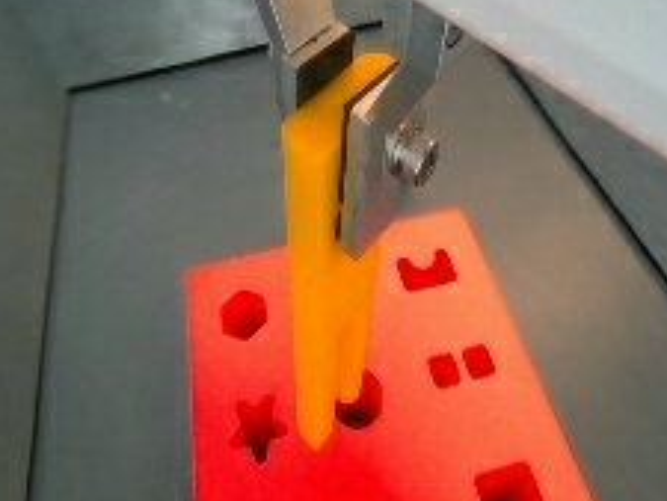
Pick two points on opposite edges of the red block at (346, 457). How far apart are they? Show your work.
True span ≈ 22.9 cm
Edge pixels: (198, 491), (554, 412)
Span in the image = √((554 - 198)² + (491 - 412)²) = 365 px
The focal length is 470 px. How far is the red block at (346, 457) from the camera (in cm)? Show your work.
Depth = focal length × true span / span in the image = 470 × 22.9 / 365 = 29.5 cm
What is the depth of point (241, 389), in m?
0.315
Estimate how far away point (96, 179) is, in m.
0.502
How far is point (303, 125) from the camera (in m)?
0.126
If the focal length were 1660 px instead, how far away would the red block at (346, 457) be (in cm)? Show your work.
Depth = focal length × true span / span in the image = 1660 × 22.9 / 365 = 104.1 cm
